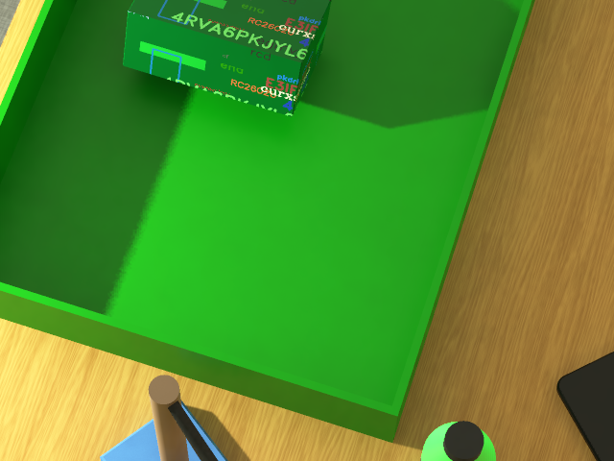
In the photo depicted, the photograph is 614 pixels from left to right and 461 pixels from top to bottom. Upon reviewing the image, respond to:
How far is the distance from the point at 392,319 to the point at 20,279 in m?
0.320

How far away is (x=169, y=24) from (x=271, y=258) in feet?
0.716

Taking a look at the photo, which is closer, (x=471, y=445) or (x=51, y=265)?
(x=471, y=445)

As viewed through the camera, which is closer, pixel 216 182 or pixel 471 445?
pixel 471 445

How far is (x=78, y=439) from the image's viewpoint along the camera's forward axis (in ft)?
5.642

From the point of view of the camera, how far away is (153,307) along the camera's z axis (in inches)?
69.34

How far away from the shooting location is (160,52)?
178.5 cm

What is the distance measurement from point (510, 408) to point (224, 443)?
24.2cm

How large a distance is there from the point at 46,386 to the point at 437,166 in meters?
0.390

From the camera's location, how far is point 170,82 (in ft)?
6.045

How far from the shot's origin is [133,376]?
1.741 meters

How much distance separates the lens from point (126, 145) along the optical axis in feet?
5.965

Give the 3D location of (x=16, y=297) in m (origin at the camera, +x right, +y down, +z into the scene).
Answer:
(-0.237, 0.054, 1.691)

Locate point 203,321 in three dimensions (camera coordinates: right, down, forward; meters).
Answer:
(-0.088, 0.077, 1.758)

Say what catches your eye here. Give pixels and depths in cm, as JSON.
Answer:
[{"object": "box", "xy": [230, 46], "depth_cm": 175.7}]

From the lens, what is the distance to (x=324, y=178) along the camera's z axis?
1.810 m

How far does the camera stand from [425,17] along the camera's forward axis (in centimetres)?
187.1
